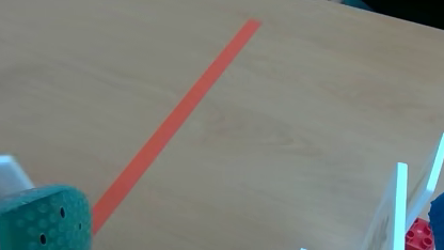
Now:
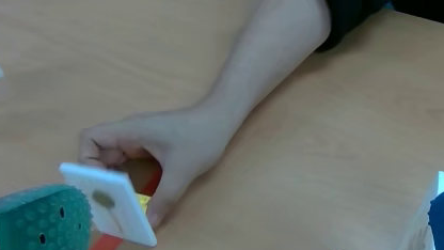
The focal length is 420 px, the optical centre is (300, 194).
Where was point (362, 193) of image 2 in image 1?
[328, 189]
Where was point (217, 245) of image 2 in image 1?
[184, 246]
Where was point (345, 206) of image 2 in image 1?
[311, 202]
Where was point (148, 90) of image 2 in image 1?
[108, 91]
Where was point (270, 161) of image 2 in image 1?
[235, 160]
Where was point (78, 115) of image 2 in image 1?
[35, 120]
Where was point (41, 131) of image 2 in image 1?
out of view
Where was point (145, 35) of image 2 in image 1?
[103, 36]
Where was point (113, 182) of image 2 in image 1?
hidden
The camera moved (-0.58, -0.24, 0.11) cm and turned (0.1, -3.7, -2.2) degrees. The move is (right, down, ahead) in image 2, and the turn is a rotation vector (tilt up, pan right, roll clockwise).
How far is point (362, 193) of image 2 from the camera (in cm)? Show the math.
Match in image 1: (328, 189)
Lens distortion: small
With the camera's turn undone = (328, 189) rotated by (-0.1, 3.7, 2.2) degrees = (356, 191)
Disparity in x = 356 - 362 = -6 px, too small to triangulate
Estimated depth ≈ 41.1 cm
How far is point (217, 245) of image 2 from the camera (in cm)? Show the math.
Match in image 1: (184, 246)
Lens distortion: small
With the camera's turn undone = (184, 246) rotated by (-0.1, 3.7, 2.2) degrees = (211, 242)
Disparity in x = 211 - 217 = -6 px, too small to triangulate
Estimated depth ≈ 37.4 cm
